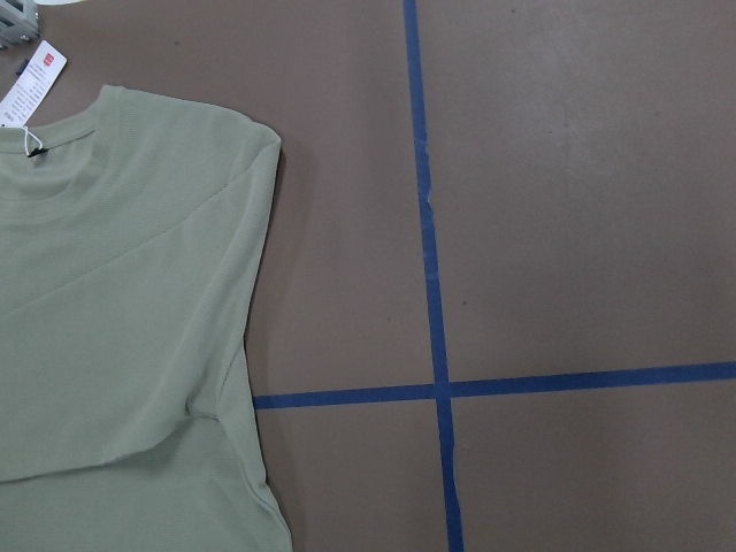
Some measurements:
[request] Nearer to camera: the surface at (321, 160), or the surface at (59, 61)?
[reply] The surface at (321, 160) is the nearer one.
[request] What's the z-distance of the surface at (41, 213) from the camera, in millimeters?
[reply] The depth is 497 mm.
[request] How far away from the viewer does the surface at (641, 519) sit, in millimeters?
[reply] 310 mm, roughly.
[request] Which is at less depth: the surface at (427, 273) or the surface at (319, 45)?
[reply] The surface at (427, 273), by the look of it.
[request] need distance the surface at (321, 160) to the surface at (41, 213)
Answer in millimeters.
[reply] 283 mm or so.
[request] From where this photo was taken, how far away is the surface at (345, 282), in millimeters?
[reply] Depth: 392 mm.
